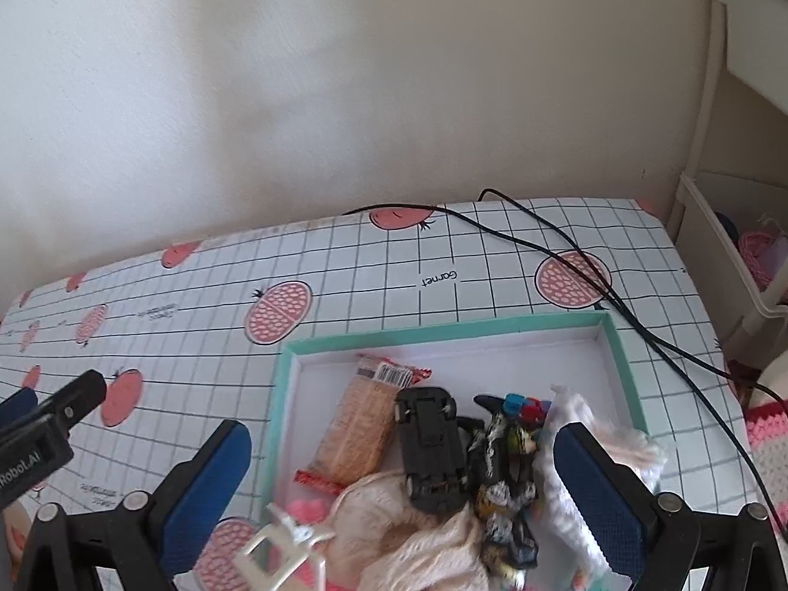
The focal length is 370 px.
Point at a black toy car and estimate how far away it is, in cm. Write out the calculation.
Pixel: (429, 447)
Edge pixels: (401, 457), (464, 446)
Size in pixels = √((464 − 401)² + (457 − 446)²) = 64 px
Real size ≈ 3.4 cm
Depth = focal length × real size ÷ size in pixels = 370 × 3.4 ÷ 64 = 19.7 cm
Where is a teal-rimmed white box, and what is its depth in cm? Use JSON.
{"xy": [283, 391], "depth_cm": 23.6}
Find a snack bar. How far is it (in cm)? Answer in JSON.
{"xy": [360, 426], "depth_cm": 20.9}
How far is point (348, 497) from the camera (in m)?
0.18
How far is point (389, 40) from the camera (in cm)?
28.2
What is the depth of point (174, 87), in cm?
30.8
